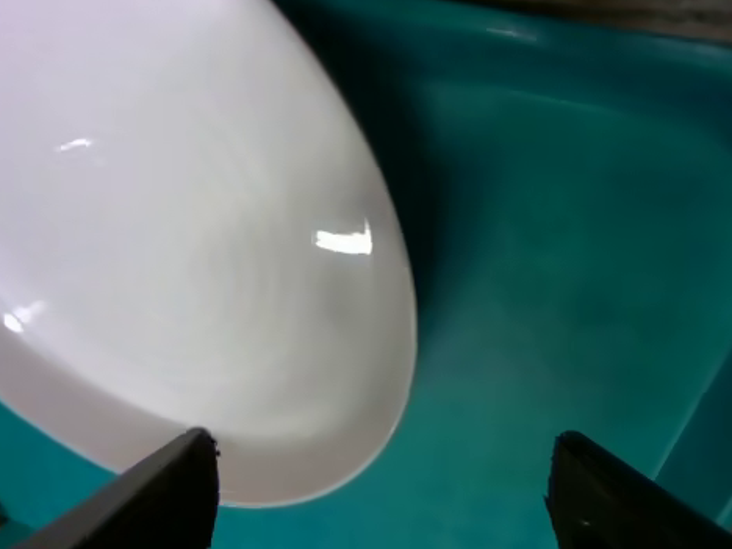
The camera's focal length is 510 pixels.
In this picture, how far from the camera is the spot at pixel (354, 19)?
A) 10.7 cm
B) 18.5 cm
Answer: A)
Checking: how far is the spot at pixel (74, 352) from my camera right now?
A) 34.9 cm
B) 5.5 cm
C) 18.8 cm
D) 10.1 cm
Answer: C)
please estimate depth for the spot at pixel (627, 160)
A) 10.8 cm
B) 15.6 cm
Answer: A)
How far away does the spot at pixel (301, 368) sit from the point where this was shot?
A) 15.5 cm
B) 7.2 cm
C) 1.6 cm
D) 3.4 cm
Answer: A)
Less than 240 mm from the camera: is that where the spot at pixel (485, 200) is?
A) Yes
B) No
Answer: A)
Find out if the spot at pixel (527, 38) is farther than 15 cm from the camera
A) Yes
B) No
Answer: B)
